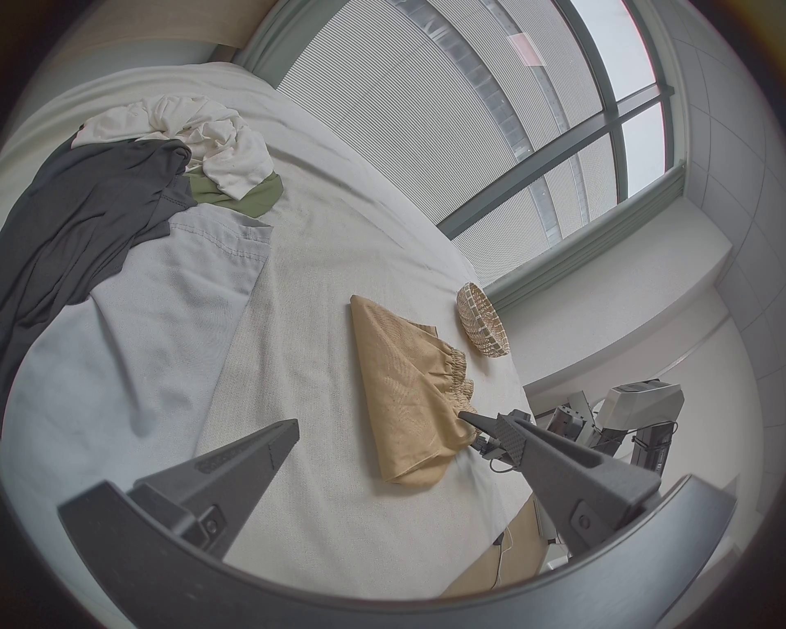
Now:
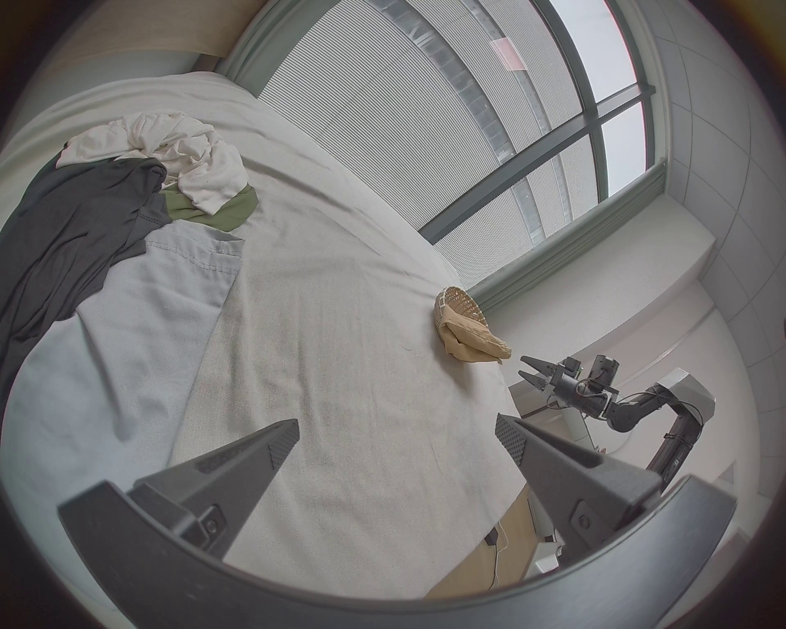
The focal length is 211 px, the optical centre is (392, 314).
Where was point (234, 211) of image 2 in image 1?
[260, 197]
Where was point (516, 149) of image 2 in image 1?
[533, 146]
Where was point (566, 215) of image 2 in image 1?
[583, 214]
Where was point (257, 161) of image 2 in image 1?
[280, 149]
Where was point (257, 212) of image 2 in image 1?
[283, 200]
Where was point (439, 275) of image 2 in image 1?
[458, 271]
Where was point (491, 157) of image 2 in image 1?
[508, 153]
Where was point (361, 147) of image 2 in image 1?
[381, 139]
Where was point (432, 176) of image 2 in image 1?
[451, 171]
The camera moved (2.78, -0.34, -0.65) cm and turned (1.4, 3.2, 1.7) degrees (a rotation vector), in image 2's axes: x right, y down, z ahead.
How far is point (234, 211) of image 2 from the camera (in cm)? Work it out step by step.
Same point in image 1: (260, 197)
Lens distortion: too large to triangulate
Depth by eye ≈ 26.4 cm
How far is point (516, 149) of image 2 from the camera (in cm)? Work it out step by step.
Same point in image 1: (533, 146)
Lens distortion: too large to triangulate
Depth by eye ≈ 104.2 cm
